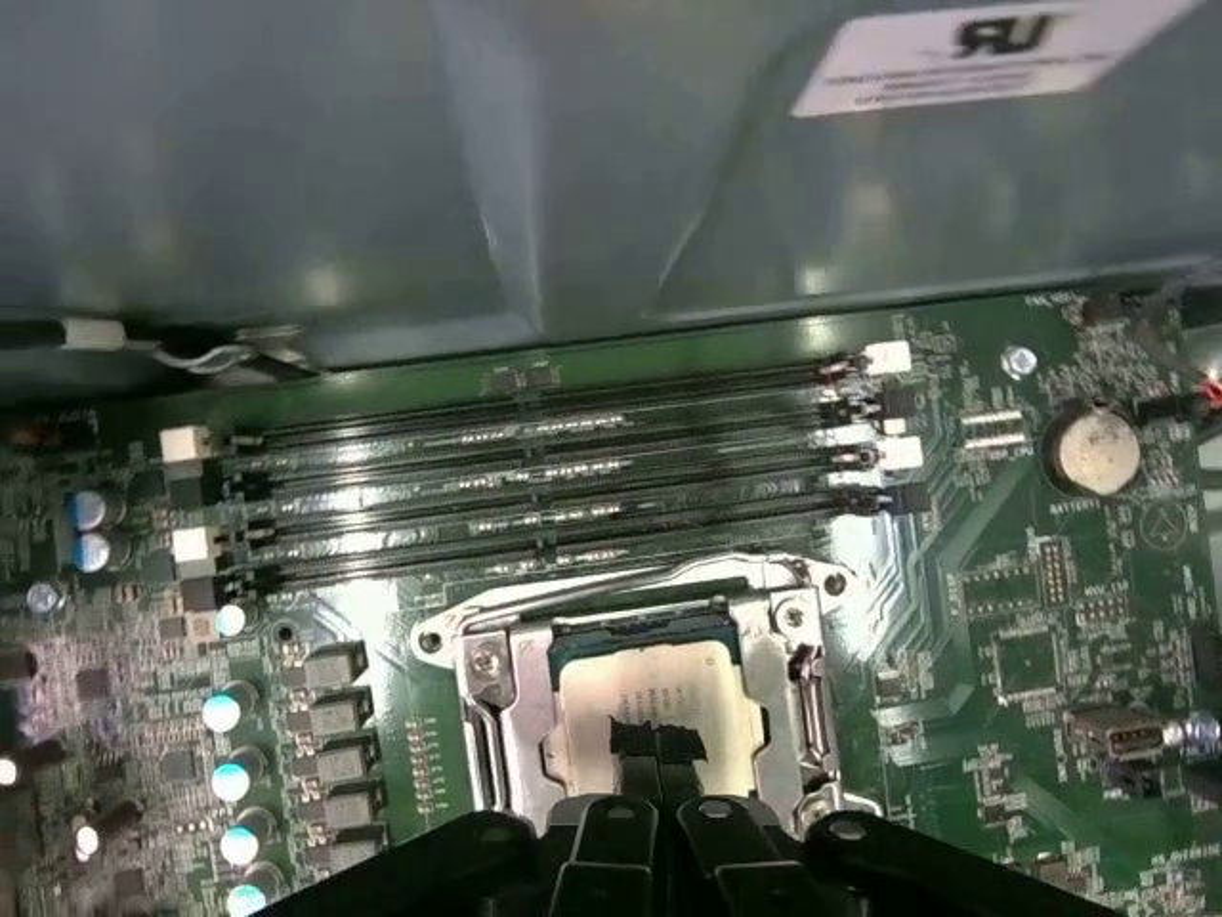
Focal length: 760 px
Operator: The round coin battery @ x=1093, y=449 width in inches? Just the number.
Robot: 0.9
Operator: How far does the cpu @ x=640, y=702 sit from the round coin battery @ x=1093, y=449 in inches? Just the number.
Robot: 4.8
